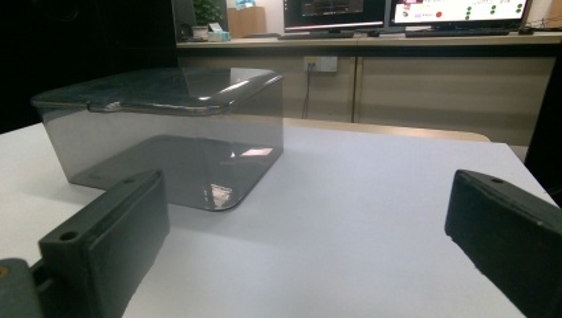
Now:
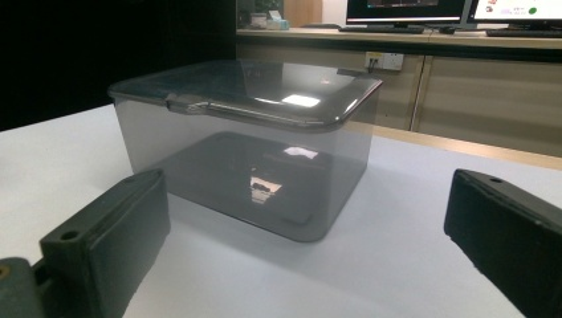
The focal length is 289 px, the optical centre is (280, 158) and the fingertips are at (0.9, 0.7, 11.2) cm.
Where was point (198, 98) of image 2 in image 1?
[115, 98]
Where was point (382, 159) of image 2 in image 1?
[301, 144]
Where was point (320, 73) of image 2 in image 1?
[237, 71]
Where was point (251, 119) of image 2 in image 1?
[160, 111]
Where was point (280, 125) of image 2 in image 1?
[183, 112]
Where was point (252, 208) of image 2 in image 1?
[176, 192]
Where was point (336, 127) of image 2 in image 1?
[230, 110]
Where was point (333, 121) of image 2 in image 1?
[227, 104]
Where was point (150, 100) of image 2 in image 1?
[72, 104]
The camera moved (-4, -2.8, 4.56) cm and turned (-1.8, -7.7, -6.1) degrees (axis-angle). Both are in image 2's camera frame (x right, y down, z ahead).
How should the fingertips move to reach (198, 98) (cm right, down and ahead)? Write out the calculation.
In image 1: (115, 98)
Lens distortion: small
Corrected for the turn = (115, 98) rotated by (1.8, 7.7, 6.1) degrees = (169, 78)
Disparity in x = 169 − 198 = -29 px
Pixels from centre = 169 − 280 = -111 px
Depth = (focal length × move right − pixels from centre × move ahead) ÷ disparity = (289 × (-4) − (-111) × 4.56) ÷ (-29) = (-1156 − (-506.16)) ÷ (-29) = -649.84 ÷ (-29) = 22.4 cm
Right of the camera = (x − centre x) × depth ÷ focal length = (198 − 280) × 22.4 ÷ 289 = -6.4 cm
Down from the camera = (y − centre y) × depth ÷ focal length = (98 − 158) × 22.4 ÷ 289 = -4.7 cm
From the fingertips = (right, down, depth) − fingertips = (-6.4, -4.7, 22.4) − (0.9, 0.7, 11.2) = (-7.3, -5.4, 11.2) cm
Is that point where the fingertips would close? no
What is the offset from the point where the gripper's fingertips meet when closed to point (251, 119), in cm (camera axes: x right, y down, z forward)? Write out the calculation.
In image 1: (160, 111)
Lens distortion: small
Corrected for the turn = (160, 111) rotated by (1.8, 7.7, 6.1) degrees = (209, 94)
Disparity in x = 209 − 251 = -42 px
Pixels from centre = 209 − 280 = -71 px
Depth = (focal length × move right − pixels from centre × move ahead) ÷ disparity = (289 × (-4) − (-71) × 4.56) ÷ (-42) = (-1156 − (-323.76)) ÷ (-42) = -832.24 ÷ (-42) = 19.8 cm
Right of the camera = (x − centre x) × depth ÷ focal length = (251 − 280) × 19.8 ÷ 289 = -2.0 cm
Down from the camera = (y − centre y) × depth ÷ focal length = (119 − 158) × 19.8 ÷ 289 = -2.7 cm
From the fingertips = (right, down, depth) − fingertips = (-2.0, -2.7, 19.8) − (0.9, 0.7, 11.2) = (-2.9, -3.4, 8.6) cm
Is that point where the fingertips would close? no
